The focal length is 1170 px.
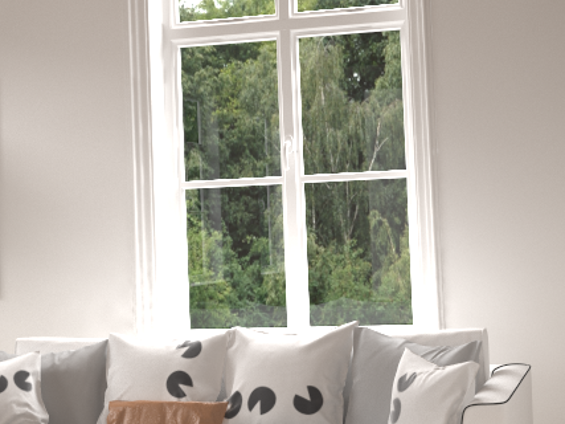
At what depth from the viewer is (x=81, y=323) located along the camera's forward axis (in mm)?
4775

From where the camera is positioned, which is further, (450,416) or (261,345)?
(261,345)

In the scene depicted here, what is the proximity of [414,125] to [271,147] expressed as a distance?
2.14ft

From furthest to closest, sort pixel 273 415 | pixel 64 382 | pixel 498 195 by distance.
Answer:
pixel 498 195
pixel 64 382
pixel 273 415

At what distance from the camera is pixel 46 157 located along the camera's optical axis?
4.82 meters

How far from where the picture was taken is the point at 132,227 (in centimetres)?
470

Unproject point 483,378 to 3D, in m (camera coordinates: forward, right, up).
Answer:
(3.78, 0.65, -0.54)

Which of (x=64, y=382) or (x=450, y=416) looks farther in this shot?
(x=64, y=382)

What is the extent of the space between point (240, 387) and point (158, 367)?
30 centimetres

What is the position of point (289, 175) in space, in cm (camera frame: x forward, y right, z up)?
(471, 3, 15)

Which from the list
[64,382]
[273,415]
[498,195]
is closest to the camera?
[273,415]

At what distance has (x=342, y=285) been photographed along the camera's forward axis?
184 inches

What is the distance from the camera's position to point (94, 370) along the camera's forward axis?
405cm

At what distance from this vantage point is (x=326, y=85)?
4.70 meters

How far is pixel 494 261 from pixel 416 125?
0.59 m

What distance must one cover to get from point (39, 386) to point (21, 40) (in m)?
1.58

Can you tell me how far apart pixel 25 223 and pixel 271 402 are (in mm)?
1617

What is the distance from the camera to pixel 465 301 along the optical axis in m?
4.33

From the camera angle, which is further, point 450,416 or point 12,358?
point 12,358

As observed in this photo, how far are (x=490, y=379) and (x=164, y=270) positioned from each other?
163 cm

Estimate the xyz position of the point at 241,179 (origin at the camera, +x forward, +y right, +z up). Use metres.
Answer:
(4.78, -0.17, 0.13)

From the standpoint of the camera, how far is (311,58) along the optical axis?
4.72 meters

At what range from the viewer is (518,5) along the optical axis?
14.0ft
